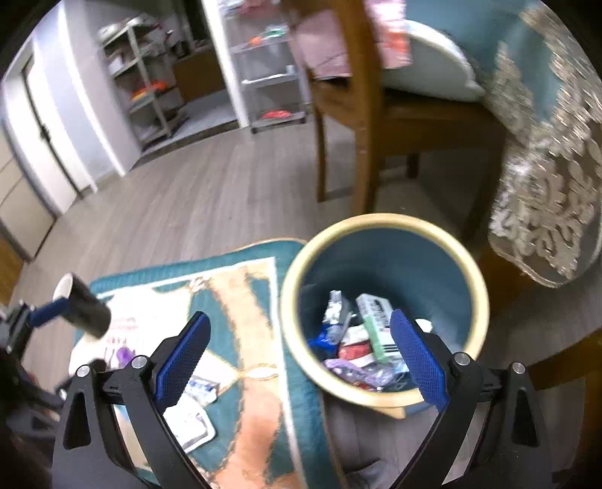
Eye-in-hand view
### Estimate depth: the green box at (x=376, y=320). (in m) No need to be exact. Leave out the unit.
0.37

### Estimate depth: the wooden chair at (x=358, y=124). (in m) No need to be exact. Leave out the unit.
0.29

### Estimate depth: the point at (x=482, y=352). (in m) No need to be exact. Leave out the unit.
0.38

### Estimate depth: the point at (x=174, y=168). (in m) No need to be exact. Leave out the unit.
1.22

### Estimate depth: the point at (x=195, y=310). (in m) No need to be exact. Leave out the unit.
0.32

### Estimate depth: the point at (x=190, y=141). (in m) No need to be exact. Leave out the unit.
1.47

